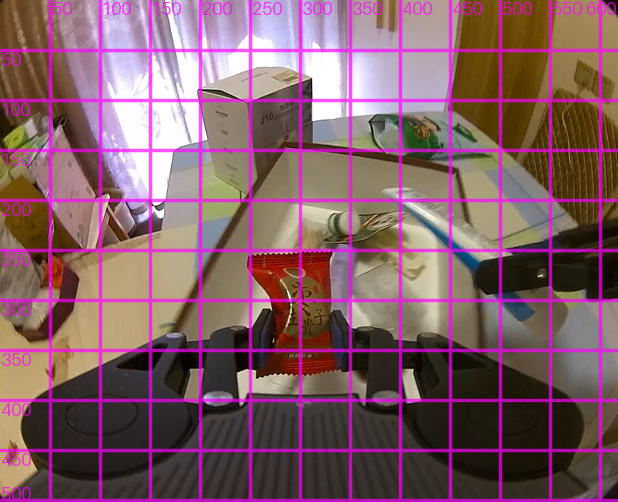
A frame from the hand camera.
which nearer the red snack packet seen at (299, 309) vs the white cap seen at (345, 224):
the red snack packet
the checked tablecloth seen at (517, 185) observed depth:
49.9 centimetres
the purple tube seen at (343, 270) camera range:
35.6 centimetres
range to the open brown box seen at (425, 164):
34.9 centimetres
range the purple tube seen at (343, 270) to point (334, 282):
2.0 centimetres
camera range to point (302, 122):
43.8 centimetres
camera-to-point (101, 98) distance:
103.5 centimetres
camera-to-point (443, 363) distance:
7.1 centimetres
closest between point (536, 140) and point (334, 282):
point (334, 282)
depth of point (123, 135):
122.5 centimetres
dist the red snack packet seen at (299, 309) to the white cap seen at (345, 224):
24.6 centimetres
